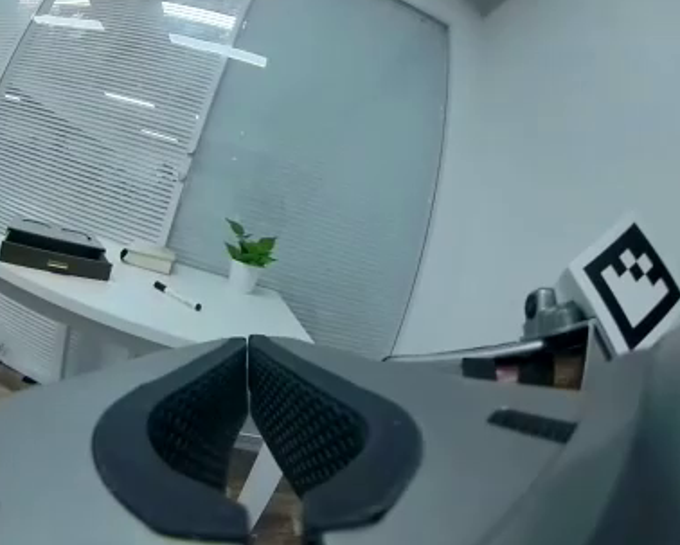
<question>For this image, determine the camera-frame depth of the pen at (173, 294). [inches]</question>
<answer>21.7 in</answer>
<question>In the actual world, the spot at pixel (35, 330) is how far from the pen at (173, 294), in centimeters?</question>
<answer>88.0 cm</answer>
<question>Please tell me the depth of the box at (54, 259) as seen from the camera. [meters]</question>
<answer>0.339 m</answer>
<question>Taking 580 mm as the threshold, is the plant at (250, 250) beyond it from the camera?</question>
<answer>yes</answer>
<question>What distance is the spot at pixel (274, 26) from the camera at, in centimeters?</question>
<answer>88.8 cm</answer>
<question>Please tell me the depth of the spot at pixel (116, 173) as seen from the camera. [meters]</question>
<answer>0.746 m</answer>
